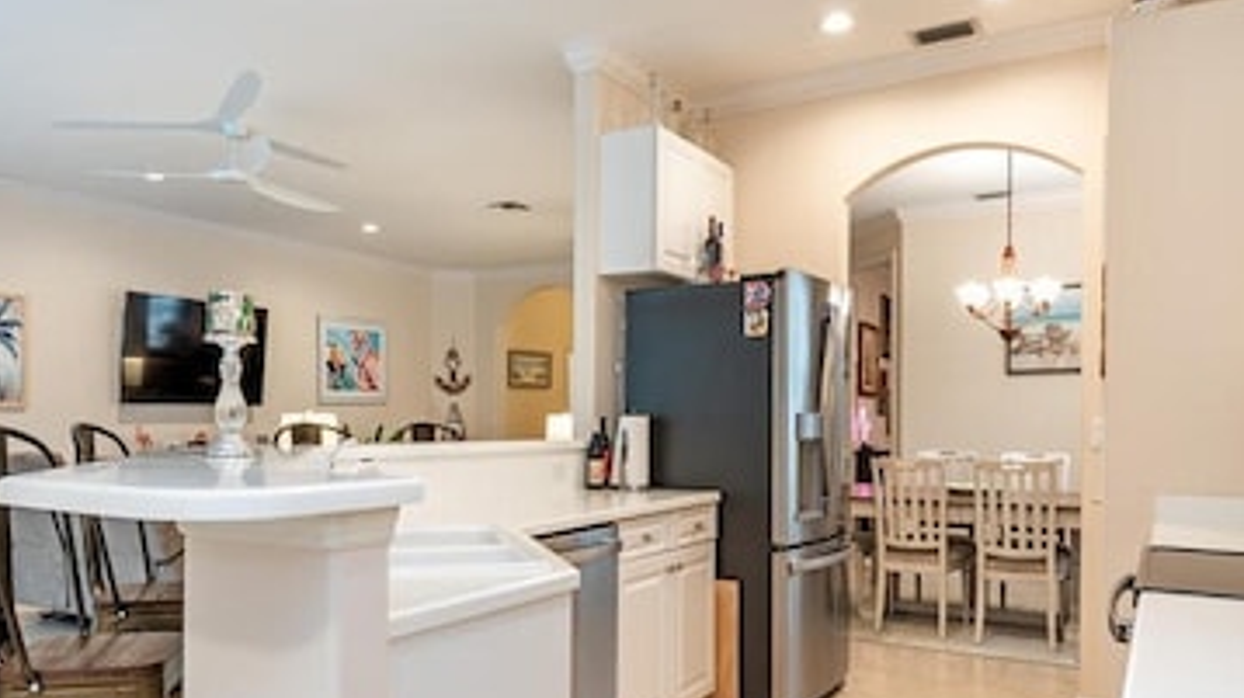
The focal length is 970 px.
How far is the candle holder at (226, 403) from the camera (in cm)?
151.0
